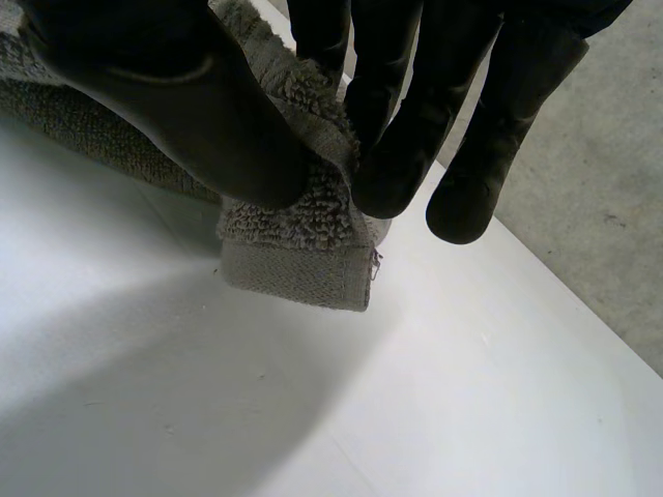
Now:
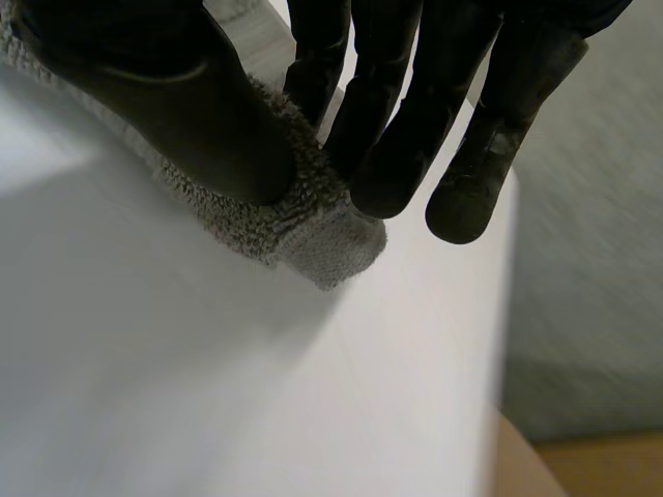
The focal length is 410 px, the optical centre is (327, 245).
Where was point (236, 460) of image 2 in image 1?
out of view
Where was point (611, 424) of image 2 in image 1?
out of view
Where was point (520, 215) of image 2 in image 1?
out of view
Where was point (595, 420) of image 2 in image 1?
out of view
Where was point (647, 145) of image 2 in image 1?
out of view
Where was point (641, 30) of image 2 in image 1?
out of view
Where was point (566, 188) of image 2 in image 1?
out of view
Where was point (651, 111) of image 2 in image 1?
out of view
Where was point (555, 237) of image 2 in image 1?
out of view
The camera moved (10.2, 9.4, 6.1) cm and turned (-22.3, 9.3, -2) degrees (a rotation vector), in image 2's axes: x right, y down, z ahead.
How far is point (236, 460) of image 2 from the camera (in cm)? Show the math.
Same point in image 1: out of view, so can't triangulate
Depth by eye: about 14.8 cm
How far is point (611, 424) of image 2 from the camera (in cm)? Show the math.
Same point in image 1: out of view, so can't triangulate
Depth by eye: about 75.7 cm
